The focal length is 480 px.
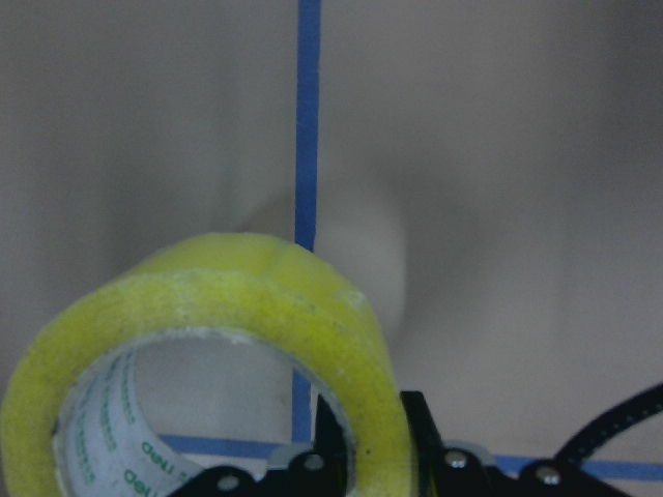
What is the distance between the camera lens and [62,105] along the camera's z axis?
0.22 metres

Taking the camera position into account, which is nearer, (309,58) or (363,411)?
(363,411)

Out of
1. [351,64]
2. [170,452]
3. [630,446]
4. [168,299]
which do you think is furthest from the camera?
[630,446]

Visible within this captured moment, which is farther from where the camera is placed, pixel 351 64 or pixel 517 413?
pixel 517 413

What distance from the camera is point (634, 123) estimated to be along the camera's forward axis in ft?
0.68

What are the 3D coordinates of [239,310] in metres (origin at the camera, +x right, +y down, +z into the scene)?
(-0.022, 0.014, 0.116)

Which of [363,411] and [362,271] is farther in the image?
[362,271]

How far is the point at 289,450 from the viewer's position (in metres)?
0.13

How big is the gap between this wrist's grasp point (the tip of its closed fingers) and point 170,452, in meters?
0.08

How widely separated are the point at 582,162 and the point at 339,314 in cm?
12.9

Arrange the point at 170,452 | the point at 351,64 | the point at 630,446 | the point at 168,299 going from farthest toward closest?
the point at 630,446 > the point at 351,64 > the point at 170,452 > the point at 168,299

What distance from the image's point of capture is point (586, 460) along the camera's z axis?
0.24 metres

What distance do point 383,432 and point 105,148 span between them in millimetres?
184

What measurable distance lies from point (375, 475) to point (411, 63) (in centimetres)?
16.4

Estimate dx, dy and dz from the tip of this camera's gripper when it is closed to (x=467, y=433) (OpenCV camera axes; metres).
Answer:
(0.055, 0.034, 0.079)

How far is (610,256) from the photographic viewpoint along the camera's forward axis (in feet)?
0.72

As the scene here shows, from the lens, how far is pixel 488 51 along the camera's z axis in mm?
205

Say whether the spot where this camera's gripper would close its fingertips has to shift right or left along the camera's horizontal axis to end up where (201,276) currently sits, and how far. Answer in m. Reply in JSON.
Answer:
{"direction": "left", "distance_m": 0.044}

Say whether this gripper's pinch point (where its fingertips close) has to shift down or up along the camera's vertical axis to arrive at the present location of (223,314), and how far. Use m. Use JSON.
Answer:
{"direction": "up", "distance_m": 0.042}

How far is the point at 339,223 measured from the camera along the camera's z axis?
22.3 cm

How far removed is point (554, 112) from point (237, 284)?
165mm

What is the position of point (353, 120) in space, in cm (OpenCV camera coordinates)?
(0.9, -5.8, 21.4)

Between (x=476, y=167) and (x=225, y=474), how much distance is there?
0.16m

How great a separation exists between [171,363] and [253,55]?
6.09 inches

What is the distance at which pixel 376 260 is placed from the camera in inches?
8.88

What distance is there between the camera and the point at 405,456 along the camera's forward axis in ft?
0.41

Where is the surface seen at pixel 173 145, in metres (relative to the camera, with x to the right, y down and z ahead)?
(-0.074, -0.049, 0.222)
